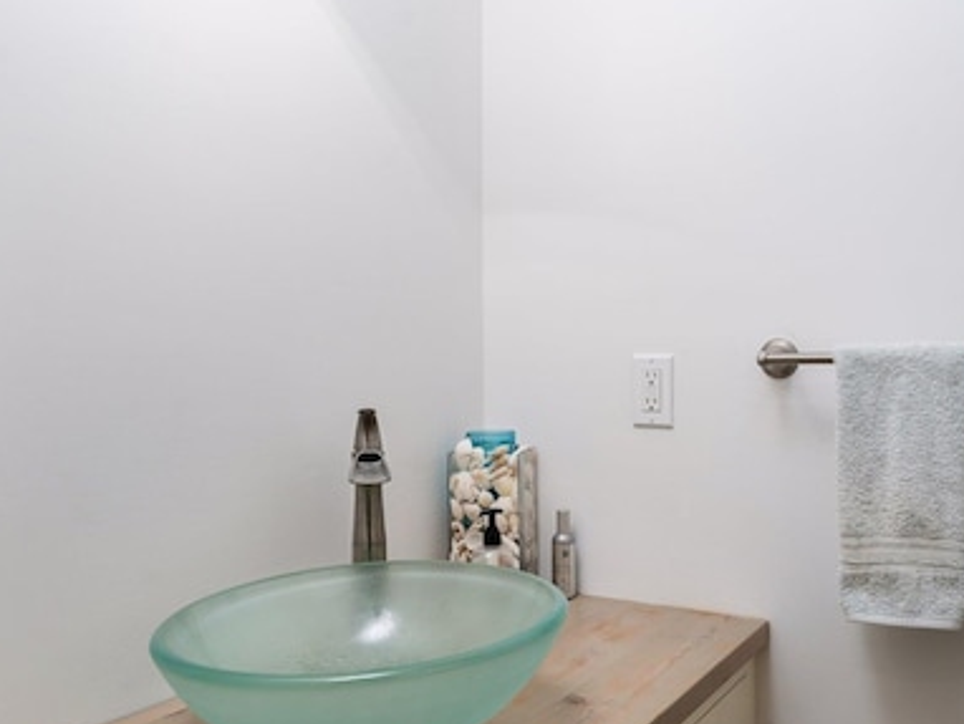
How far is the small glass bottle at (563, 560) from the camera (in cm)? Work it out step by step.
Endpoints: (564, 508), (564, 596)
Actual size ≈ 14.2 cm
Apparent size = 596 − 508 = 88 px
Focal length ≈ 920 px
Depth = focal length × actual size ÷ apparent size = 920 × 14.2 ÷ 88 = 148.5 cm
